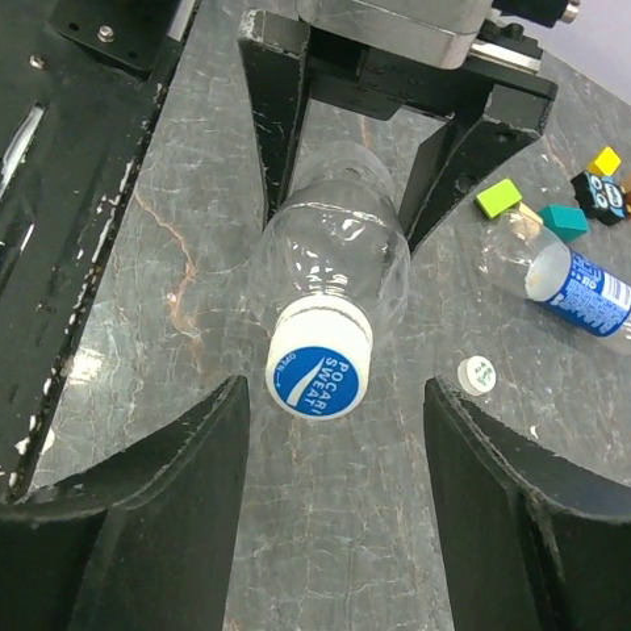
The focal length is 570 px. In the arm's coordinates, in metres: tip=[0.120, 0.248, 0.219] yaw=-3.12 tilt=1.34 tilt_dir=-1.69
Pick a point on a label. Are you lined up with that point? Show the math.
Label: pixel (314, 381)
Spot straight below the gripper: (310, 395)
Offset right in the image: about 0.001 m
Offset up in the image: about 0.004 m
Image right, in the arm's axes = (cos(yaw), sin(yaw)) = (cos(-3.12), sin(-3.12)) = (-1.000, -0.022)
Image up, in the arm's axes = (-sin(yaw), cos(yaw)) = (0.022, -1.000)
Move = offset right * image right + offset up * image up = 0.001 * (-1.000, -0.022) + 0.004 * (0.022, -1.000) = (-0.001, -0.004) m
Target = tip + move = (0.120, 0.248) + (-0.001, -0.004) = (0.119, 0.244) m
Distance to move = sqrt((-0.001)^2 + (-0.004)^2) = 0.004 m
Lined up (within 0.02 m)? 0.004 < 0.02, so yes
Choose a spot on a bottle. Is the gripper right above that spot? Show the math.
Bottle: pixel (330, 262)
Spot straight below the gripper: (310, 395)
Offset right in the image: about 0.011 m
Offset up in the image: about 0.051 m
Image right, in the arm's axes = (cos(yaw), sin(yaw)) = (cos(-3.12), sin(-3.12)) = (-1.000, -0.022)
Image up, in the arm's axes = (-sin(yaw), cos(yaw)) = (0.022, -1.000)
Move = offset right * image right + offset up * image up = 0.011 * (-1.000, -0.022) + 0.051 * (0.022, -1.000) = (-0.010, -0.051) m
Target = tip + move = (0.120, 0.248) + (-0.010, -0.051) = (0.110, 0.197) m
Distance to move = sqrt((-0.010)^2 + (-0.051)^2) = 0.052 m
Lined up (within 0.02 m)? 0.052 >= 0.02, so no
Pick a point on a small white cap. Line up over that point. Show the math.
Small white cap: pixel (473, 371)
Spot straight below the gripper: (310, 395)
Offset right in the image: about 0.229 m
Offset up in the image: about 0.095 m
Image right, in the arm's axes = (cos(yaw), sin(yaw)) = (cos(-3.12), sin(-3.12)) = (-1.000, -0.022)
Image up, in the arm's axes = (-sin(yaw), cos(yaw)) = (0.022, -1.000)
Move = offset right * image right + offset up * image up = 0.229 * (-1.000, -0.022) + 0.095 * (0.022, -1.000) = (-0.227, -0.100) m
Target = tip + move = (0.120, 0.248) + (-0.227, -0.100) = (-0.107, 0.148) m
Distance to move = sqrt((-0.227)^2 + (-0.100)^2) = 0.248 m
Lined up to begin with (within 0.02 m)? 0.248 >= 0.02, so no
